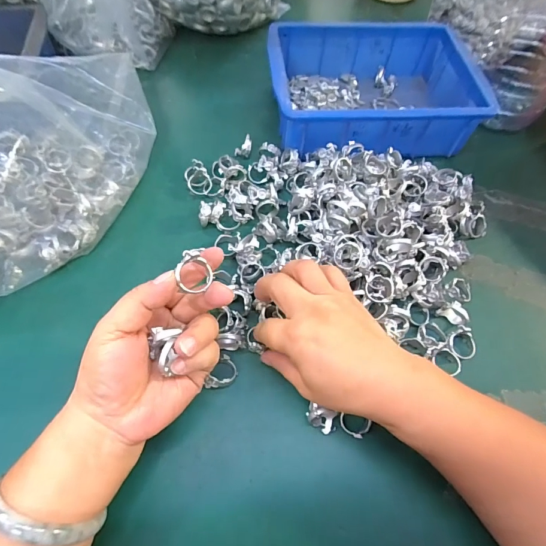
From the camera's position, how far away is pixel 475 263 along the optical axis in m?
0.374

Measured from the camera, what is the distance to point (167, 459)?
26.2cm

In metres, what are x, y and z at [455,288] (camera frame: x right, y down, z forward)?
(0.176, 0.015, 0.340)

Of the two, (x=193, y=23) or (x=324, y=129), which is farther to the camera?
(x=193, y=23)

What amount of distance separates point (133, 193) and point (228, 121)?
6.44 inches

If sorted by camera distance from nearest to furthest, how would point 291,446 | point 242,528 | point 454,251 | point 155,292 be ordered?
point 155,292 < point 242,528 < point 291,446 < point 454,251

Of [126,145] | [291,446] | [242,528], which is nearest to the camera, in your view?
[242,528]

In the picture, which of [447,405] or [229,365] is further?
[229,365]

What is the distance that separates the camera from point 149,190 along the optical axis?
0.393 metres

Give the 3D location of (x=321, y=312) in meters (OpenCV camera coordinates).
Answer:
(0.033, 0.027, 0.242)

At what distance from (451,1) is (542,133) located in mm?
209

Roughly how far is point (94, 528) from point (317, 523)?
14.7 centimetres

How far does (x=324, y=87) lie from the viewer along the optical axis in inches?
18.68

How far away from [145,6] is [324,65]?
265 mm

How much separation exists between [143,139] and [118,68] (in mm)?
88

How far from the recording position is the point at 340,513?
0.843 feet

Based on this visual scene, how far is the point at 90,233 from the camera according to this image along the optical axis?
0.340m

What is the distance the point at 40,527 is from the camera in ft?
0.610

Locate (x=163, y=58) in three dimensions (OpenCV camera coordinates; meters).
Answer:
(-0.159, -0.311, 0.510)

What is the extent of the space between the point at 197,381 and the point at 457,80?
0.467 meters

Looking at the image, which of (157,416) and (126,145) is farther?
(126,145)

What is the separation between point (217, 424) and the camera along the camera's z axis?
0.914 ft

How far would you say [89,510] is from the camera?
0.671 feet
